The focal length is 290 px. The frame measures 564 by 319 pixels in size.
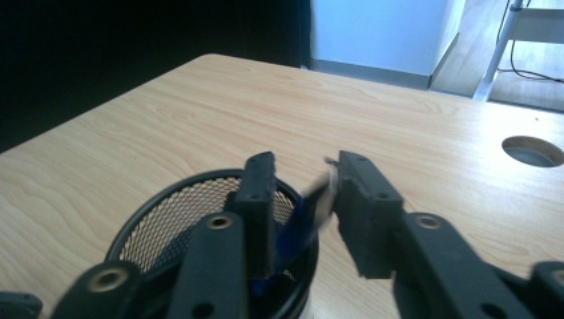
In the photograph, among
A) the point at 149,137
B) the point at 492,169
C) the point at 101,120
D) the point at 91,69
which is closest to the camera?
the point at 492,169

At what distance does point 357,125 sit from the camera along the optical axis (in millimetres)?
348

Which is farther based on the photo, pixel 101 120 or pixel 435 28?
pixel 435 28

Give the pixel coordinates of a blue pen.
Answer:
(302,222)

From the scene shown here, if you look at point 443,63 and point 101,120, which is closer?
point 101,120

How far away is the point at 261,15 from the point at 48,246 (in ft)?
4.734

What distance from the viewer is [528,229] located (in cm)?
21.9

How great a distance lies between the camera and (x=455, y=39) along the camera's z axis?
2.036 metres

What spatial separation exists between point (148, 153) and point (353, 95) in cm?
28.0

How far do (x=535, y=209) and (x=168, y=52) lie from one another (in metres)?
1.301

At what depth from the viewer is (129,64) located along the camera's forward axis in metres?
1.107

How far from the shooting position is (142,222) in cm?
13.9

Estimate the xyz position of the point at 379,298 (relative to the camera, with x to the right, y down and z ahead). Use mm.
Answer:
(65, 92, 191)

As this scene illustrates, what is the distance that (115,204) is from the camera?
0.287 meters

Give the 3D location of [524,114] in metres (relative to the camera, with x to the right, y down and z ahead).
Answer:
(0.281, -0.051, 0.331)

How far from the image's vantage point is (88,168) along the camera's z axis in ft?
1.109

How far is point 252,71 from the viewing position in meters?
0.510

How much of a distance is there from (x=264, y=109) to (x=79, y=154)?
0.242m
